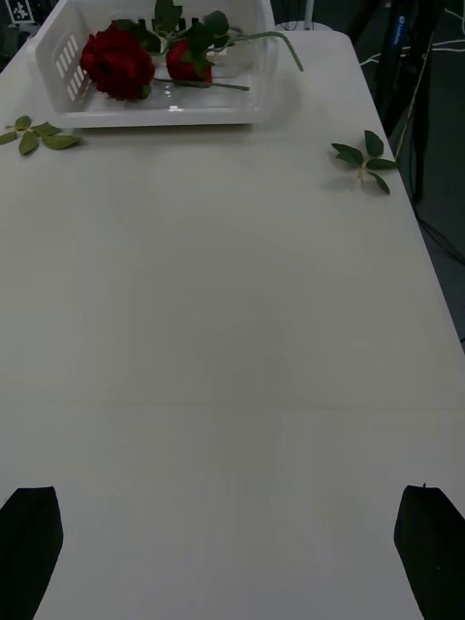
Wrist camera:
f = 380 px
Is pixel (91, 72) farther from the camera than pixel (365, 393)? Yes
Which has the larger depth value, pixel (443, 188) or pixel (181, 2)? Pixel (443, 188)
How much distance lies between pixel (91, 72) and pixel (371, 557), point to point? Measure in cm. Around 76.7 cm
